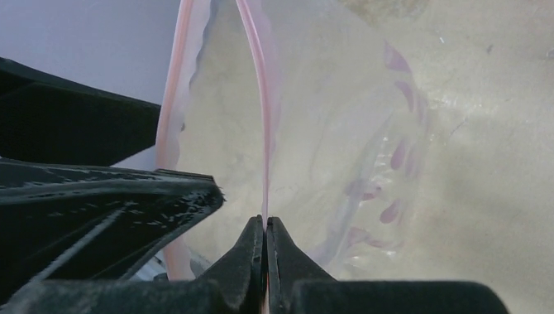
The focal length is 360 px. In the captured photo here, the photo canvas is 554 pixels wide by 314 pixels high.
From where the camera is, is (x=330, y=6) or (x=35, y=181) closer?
(x=35, y=181)

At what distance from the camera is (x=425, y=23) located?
44.4 cm

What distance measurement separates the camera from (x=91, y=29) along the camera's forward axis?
55.1 centimetres

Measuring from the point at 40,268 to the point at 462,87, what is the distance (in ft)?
1.37

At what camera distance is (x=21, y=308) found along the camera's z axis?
32mm

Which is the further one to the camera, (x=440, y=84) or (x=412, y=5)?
(x=412, y=5)

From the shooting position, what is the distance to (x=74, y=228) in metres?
0.11

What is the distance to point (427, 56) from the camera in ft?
1.42

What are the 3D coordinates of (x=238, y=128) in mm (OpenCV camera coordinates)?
(-62, -45, 580)

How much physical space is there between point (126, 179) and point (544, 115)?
0.39 m

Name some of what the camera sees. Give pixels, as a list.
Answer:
- pink zipper [265, 91]

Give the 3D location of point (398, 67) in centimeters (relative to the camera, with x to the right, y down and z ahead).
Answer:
(15.0, -11.0, 44.8)

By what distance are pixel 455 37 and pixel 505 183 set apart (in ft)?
0.58

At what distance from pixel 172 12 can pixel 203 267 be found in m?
0.45

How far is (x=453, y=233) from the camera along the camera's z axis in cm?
37.0

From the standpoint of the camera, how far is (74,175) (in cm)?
10.5

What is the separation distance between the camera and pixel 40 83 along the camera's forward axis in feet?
0.46

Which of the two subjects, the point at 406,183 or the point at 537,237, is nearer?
the point at 537,237
